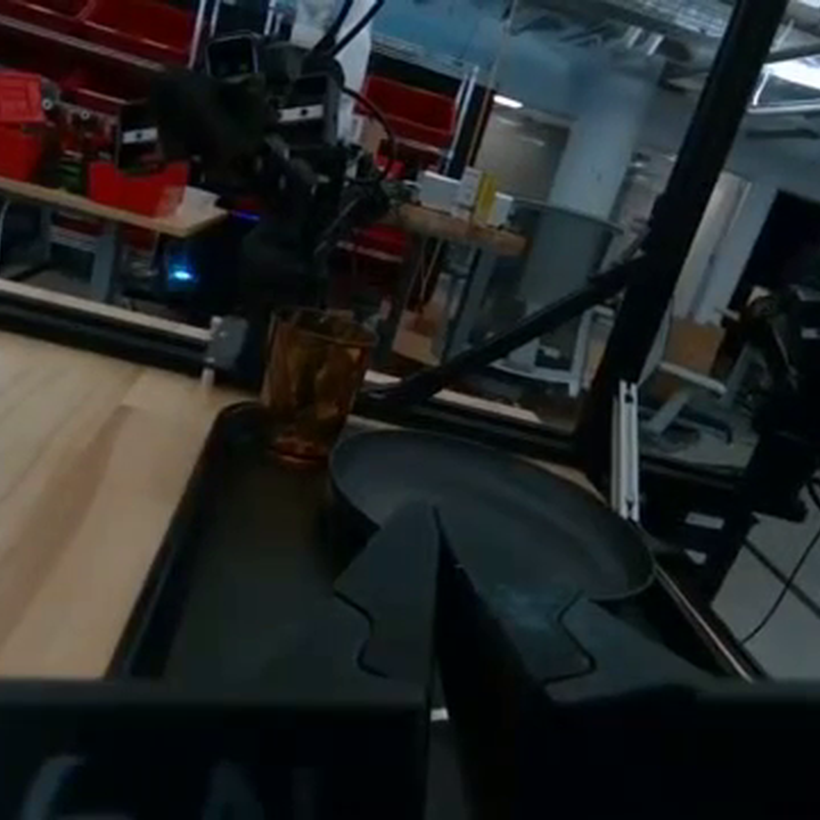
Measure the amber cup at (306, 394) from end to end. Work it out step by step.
Real size ~ 13.1 cm
Edges: (288, 462), (328, 314)
Apparent size = sqrt((328 - 288)**2 + (462 - 314)**2) = 153 px
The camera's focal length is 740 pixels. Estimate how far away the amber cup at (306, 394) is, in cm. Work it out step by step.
Distance from the camera = focal length * real size / apparent size = 740 * 13.1 / 153 = 63.4 cm
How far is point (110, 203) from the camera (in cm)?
223.6
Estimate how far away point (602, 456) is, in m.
0.752
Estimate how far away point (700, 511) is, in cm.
79.3
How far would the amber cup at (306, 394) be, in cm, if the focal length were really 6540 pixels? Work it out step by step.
Distance from the camera = focal length * real size / apparent size = 6540 * 13.1 / 153 = 560.0 cm
